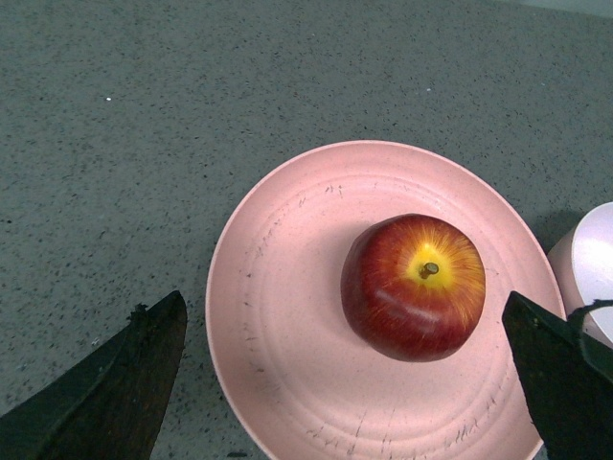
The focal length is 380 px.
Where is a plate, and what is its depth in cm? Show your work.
Location: (313, 395)
Edge pixels: (206, 300), (560, 300)
Size in the image = 560 - 206 = 354 px
Real size: about 22.2 cm
Distance = focal length * real size / size in the image = 380 * 22.2 / 354 = 23.8 cm
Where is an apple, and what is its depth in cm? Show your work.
Location: (414, 272)
Edge pixels: (413, 214), (413, 360)
Size in the image = 360 - 214 = 146 px
Real size: about 7.6 cm
Distance = focal length * real size / size in the image = 380 * 7.6 / 146 = 19.8 cm
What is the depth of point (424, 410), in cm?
23.1
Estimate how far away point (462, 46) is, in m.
0.381
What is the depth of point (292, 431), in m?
0.211
